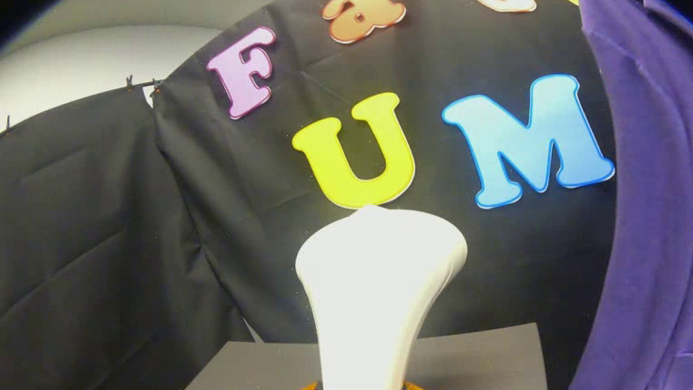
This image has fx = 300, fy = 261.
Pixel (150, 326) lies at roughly 70.9cm from the camera.
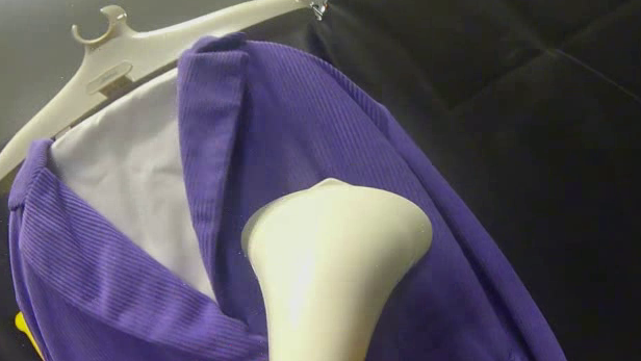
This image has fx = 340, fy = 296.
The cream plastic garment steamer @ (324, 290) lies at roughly 12.2cm from the camera.
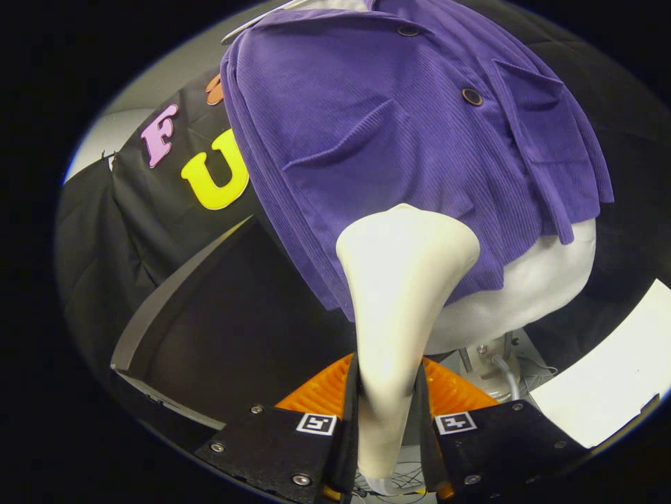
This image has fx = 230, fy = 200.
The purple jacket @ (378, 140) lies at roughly 18.5cm from the camera.
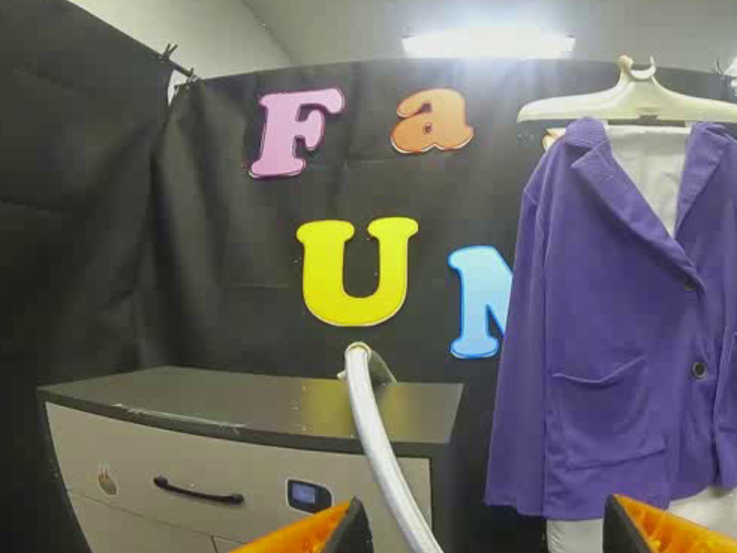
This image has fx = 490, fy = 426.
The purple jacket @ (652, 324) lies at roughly 52.1cm from the camera.
